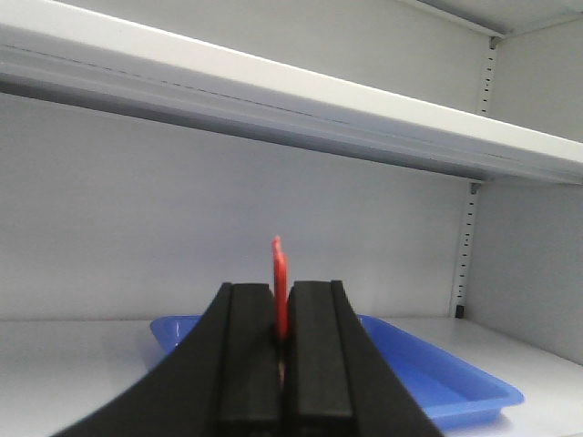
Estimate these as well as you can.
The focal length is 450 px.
**Find how much deeper point (x=444, y=260) is than point (x=22, y=389) in this image. Answer in centimeters.**
Estimated 46.6 centimeters.

**Please give distance of point (x=225, y=136) from the red spoon at (x=280, y=287). Answer in centimeters.**
Roughly 56.8 centimeters in a straight line.

**Find the depth of the red spoon at (x=280, y=287). Answer in centimeters.**
10.2 centimeters.

**Which is the closer of the two, point (x=142, y=237) or point (x=483, y=109)?**
Point (x=142, y=237), I think.

**what depth is point (x=225, y=136) at
Answer in centimeters.**
65.3 centimeters or so.

**Can you measure point (x=309, y=249) to point (x=444, y=260)? Answer in centimeters.**
It comes to 30.2 centimeters.

**Not the pixel distance, the real one: how far is point (x=483, y=109) from point (x=424, y=33)? Answer in centimeters.**
Around 19.8 centimeters, point to point.

